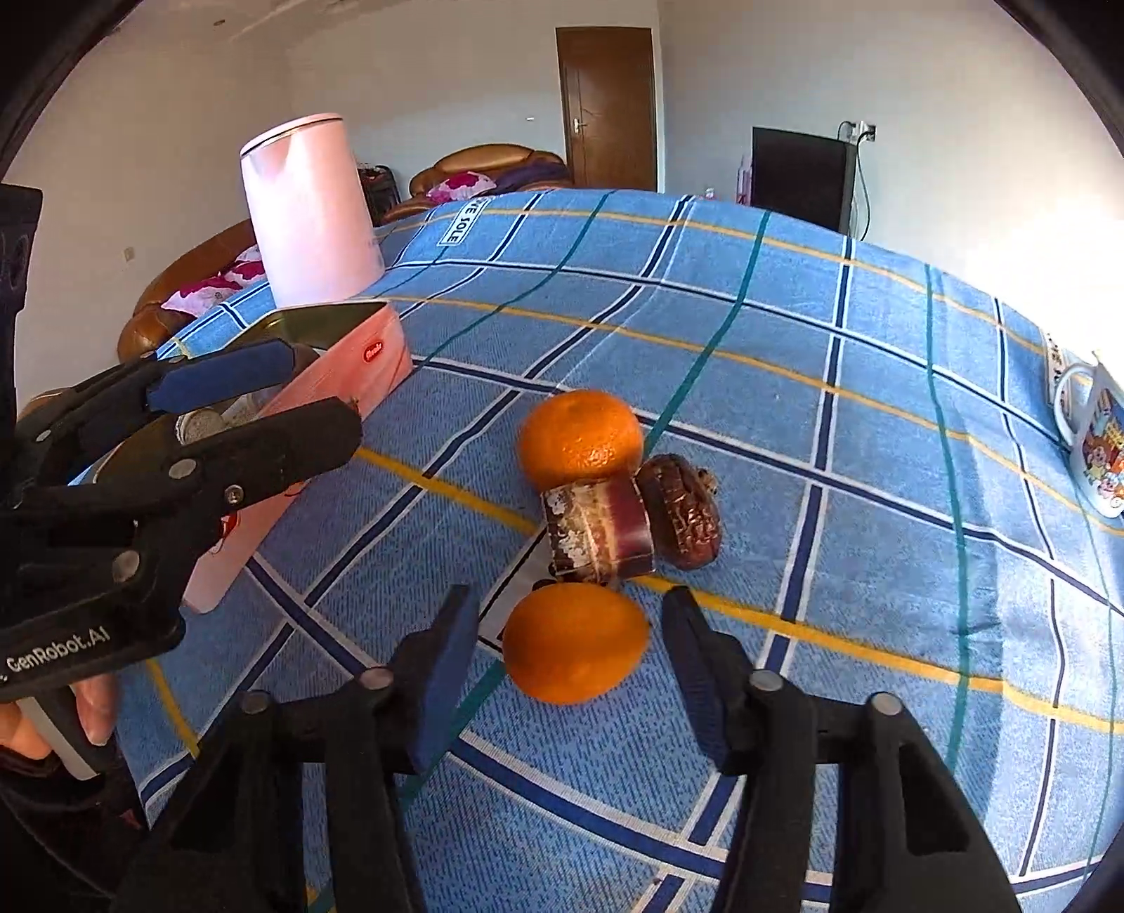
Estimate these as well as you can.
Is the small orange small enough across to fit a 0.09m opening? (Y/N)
Y
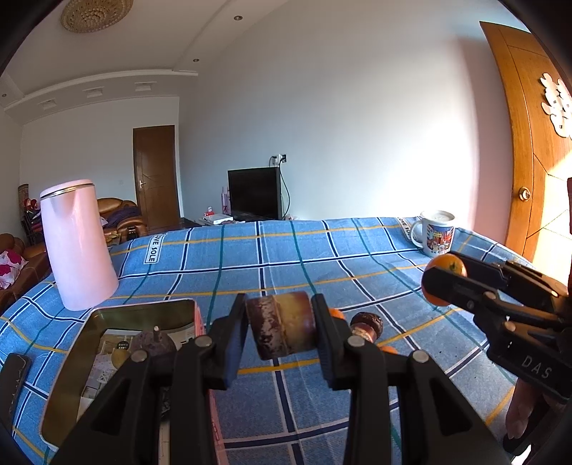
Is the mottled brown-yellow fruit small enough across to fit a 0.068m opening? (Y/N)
Y
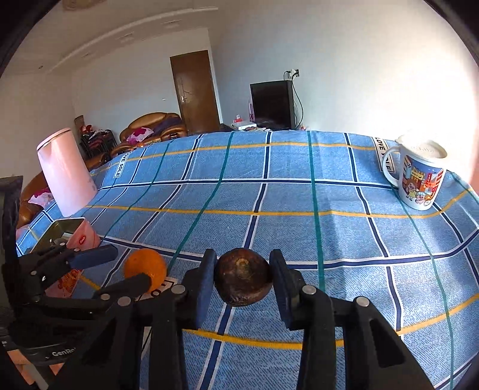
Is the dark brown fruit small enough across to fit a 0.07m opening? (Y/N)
Y
